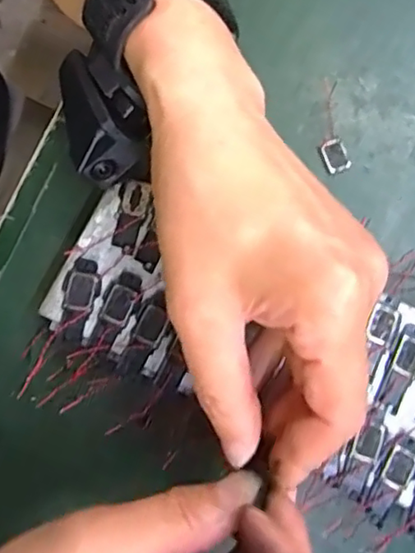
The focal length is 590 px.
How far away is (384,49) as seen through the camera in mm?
306

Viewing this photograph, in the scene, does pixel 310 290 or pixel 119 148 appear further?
pixel 119 148

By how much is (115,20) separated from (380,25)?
0.163m

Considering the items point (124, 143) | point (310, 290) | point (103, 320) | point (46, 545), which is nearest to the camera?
point (310, 290)

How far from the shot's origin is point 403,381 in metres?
0.274

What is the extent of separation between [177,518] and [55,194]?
16.9 centimetres

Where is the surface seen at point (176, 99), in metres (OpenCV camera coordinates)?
(-0.011, -0.062, 0.200)

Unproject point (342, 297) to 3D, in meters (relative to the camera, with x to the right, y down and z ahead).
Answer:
(0.040, 0.006, 0.175)

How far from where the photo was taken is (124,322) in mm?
278

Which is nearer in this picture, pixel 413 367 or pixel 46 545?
pixel 46 545

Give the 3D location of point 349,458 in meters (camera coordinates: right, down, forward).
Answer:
(0.063, 0.079, 0.273)

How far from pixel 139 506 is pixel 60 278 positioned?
0.110 meters

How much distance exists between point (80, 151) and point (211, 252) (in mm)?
105

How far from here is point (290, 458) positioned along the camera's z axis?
8.14 inches

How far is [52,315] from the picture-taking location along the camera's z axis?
28.3 centimetres

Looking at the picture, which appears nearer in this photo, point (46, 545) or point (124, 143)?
point (46, 545)

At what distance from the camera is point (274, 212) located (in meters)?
0.184

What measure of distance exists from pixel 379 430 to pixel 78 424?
0.141 metres

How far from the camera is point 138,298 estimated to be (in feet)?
0.915

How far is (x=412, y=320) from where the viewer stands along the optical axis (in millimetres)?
277

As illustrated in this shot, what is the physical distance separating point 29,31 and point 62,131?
0.877 metres

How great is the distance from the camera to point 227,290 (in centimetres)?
19.2

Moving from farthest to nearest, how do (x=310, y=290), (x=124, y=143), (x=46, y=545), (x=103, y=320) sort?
(x=103, y=320), (x=124, y=143), (x=46, y=545), (x=310, y=290)
